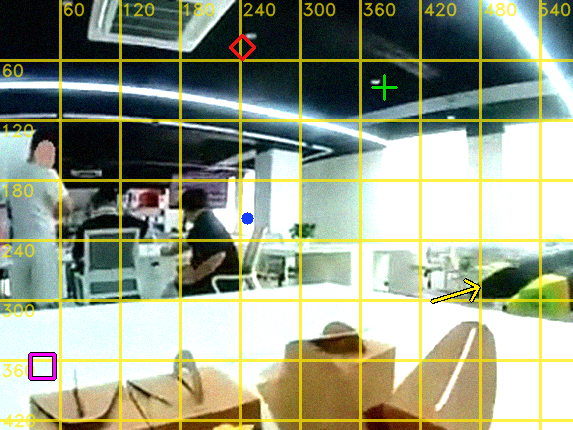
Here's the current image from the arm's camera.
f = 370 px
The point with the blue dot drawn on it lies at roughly 612.6 cm from the camera.
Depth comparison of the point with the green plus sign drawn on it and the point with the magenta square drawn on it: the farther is the point with the green plus sign drawn on it.
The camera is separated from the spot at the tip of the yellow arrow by 25.5 cm.
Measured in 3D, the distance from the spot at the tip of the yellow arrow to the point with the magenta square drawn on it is 64.9 cm.
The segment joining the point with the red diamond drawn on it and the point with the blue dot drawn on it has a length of 343.1 cm.
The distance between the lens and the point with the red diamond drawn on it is 309.2 cm.
